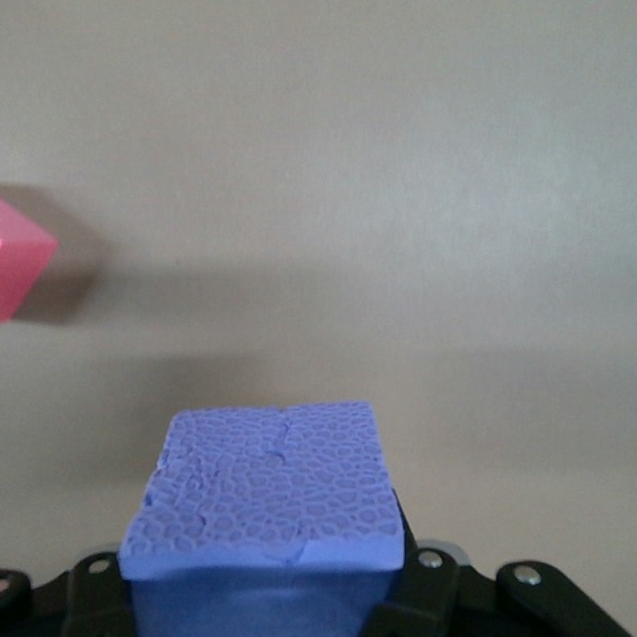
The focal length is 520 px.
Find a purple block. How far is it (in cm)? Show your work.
Location: (268, 510)
Opposite edges: (132, 522), (400, 518)
Span in the image = √((400 − 132)² + (522 − 518)²) = 268 px
Real span ≈ 6.3 cm
Depth = focal length × real span ÷ span in the image = 520 × 6.3 ÷ 268 = 12.2 cm
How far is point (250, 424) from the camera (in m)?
0.164
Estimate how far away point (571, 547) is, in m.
0.336
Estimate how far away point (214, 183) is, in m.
0.298
